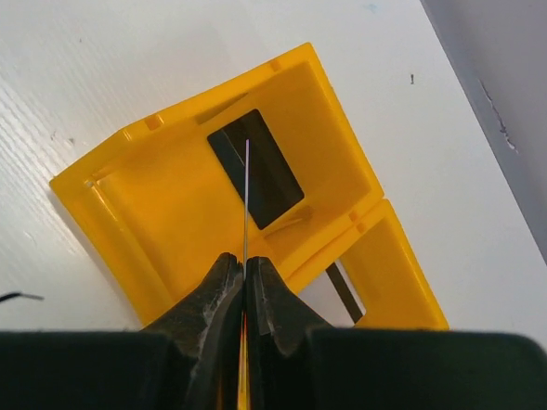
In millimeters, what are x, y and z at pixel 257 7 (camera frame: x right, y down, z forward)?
(-14, -169, 344)

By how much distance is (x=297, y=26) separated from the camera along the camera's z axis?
36.4cm

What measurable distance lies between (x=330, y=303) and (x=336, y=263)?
35mm

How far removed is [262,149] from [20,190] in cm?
17.5

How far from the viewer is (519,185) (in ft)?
1.722

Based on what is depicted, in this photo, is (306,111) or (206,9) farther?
(206,9)

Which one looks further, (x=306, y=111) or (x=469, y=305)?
(x=469, y=305)

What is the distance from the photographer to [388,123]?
412mm

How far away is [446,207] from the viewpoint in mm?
448

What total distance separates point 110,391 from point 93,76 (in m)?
0.284

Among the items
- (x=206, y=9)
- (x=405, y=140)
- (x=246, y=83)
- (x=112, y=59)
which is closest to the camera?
(x=246, y=83)

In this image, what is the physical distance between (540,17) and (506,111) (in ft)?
0.369

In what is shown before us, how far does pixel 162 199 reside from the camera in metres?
0.285

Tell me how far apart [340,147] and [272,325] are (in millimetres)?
223

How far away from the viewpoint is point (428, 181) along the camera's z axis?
1.434 feet

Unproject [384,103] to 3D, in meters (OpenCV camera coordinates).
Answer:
(0.111, -0.103, 0.411)

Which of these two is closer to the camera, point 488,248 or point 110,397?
point 110,397

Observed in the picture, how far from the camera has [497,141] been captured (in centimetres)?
50.9

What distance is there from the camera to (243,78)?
0.235m

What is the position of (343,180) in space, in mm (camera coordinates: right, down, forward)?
(51, -18, 297)

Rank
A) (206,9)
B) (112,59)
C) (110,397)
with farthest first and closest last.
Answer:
(206,9) → (112,59) → (110,397)

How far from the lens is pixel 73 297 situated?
252 mm

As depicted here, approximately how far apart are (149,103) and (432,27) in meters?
0.344
